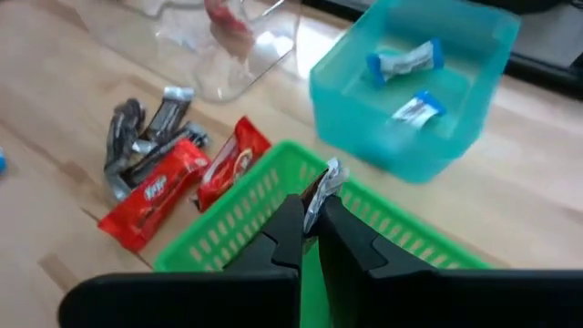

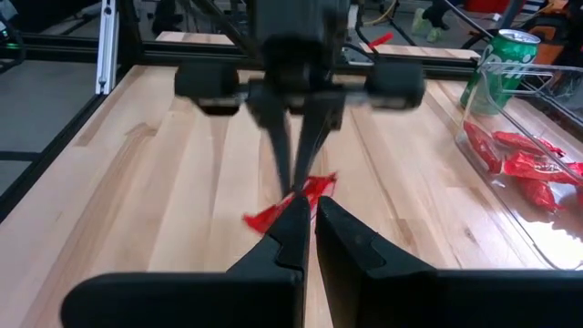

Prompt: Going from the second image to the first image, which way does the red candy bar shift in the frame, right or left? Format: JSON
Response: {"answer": "left"}

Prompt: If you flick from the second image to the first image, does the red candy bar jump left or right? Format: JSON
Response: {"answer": "left"}

